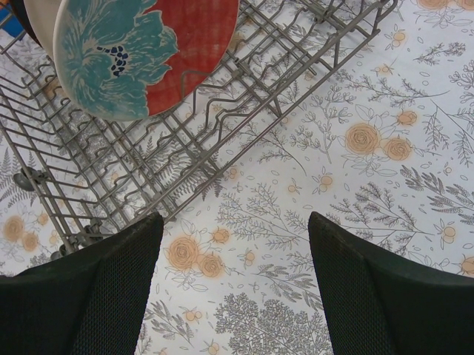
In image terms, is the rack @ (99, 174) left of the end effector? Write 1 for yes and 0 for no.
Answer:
1
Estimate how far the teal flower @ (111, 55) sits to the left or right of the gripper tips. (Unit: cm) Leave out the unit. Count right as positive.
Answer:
-12.8
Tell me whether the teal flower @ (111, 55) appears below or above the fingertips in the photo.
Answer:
above
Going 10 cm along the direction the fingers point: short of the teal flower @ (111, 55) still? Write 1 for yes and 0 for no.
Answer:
1
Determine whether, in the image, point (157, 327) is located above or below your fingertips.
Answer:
below
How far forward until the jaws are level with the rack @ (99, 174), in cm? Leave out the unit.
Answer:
20.1
